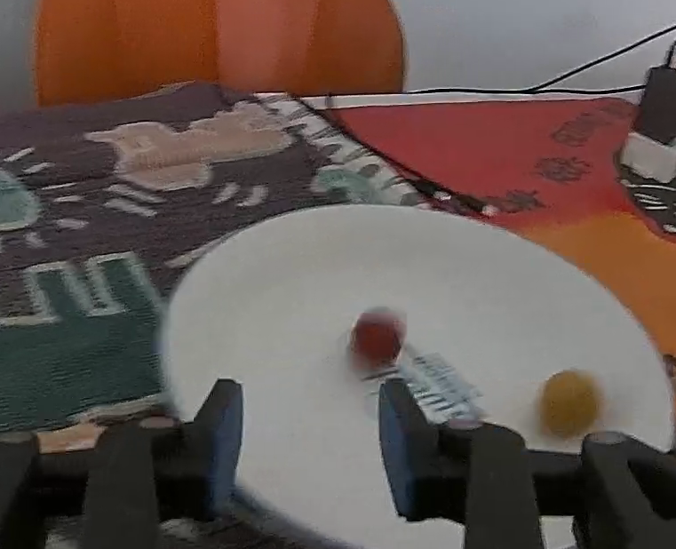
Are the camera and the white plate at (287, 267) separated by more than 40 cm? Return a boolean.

false

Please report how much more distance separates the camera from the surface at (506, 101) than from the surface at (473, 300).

35.6 cm

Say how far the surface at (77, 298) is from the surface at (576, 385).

22.9 cm

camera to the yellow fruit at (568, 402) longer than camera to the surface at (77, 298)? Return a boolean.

false

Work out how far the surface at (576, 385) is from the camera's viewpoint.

24.6 cm

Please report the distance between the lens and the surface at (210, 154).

43.9 cm

